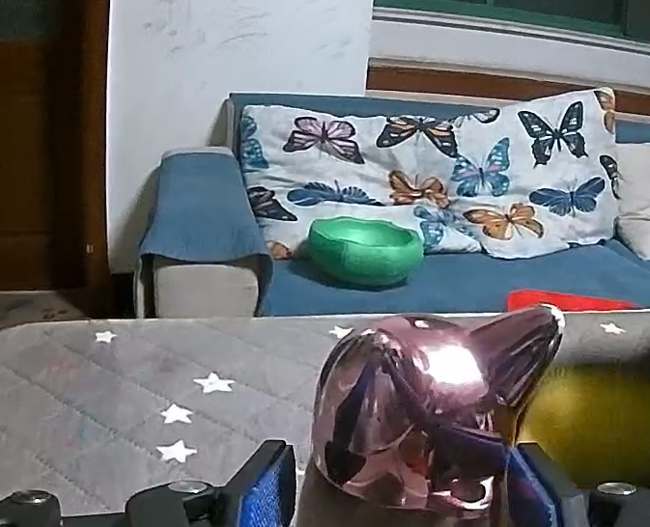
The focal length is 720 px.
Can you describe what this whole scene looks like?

A gripper holds a shiny pink metallic object in front of a surface covered with a grey quilted cloth with white stars. Behind it is a blue-covered sofa with a large butterfly-patterned cushion, a green bowl-like object and something flat and red. A white wall, a dark brown door and part of a window are in the background.

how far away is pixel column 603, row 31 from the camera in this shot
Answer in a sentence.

The photo places pixel column 603, row 31 at a depth of 9.6 feet.

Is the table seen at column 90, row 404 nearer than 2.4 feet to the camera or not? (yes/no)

Yes.

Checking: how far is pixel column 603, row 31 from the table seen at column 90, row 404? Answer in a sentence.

Measured point to point, pixel column 603, row 31 and the table seen at column 90, row 404 are 10.0 feet apart.

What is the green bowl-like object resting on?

The blue-covered sofa seat.

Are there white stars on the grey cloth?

Yes, the grey cloth has white stars on it.

